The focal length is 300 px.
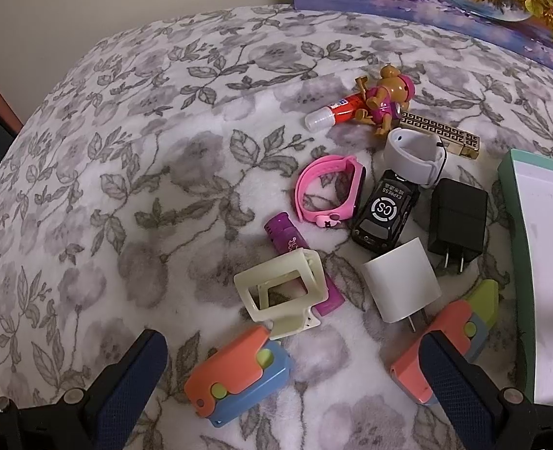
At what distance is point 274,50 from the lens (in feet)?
1.146

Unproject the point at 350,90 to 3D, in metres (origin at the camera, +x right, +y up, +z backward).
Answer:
(0.078, 0.146, -0.291)

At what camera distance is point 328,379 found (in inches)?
6.77

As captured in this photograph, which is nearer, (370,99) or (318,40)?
(370,99)

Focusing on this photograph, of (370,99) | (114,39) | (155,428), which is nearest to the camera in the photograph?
(155,428)

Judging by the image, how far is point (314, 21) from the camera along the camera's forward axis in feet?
1.243

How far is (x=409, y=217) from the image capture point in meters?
0.215

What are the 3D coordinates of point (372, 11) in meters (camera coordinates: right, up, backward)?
(0.148, 0.348, -0.374)

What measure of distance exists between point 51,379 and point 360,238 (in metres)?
0.305

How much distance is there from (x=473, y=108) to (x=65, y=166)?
50.0 centimetres

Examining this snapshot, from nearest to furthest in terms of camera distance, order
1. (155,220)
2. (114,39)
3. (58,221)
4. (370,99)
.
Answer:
(370,99) < (155,220) < (58,221) < (114,39)

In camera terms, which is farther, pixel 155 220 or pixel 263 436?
pixel 155 220

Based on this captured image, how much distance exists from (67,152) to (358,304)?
40.4cm

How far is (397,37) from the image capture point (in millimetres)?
337

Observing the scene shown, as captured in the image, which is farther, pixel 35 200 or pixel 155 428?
pixel 35 200

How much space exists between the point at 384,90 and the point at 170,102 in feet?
0.805

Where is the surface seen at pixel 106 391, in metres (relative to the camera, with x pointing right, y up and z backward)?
(-0.049, -0.046, -0.064)

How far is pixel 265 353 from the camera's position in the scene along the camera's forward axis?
0.169m

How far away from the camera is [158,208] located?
10.02 inches

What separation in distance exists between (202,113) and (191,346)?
222mm

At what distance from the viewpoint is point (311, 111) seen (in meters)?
0.282

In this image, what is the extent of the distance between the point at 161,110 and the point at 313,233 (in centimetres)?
24.4

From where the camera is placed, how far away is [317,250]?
0.214m
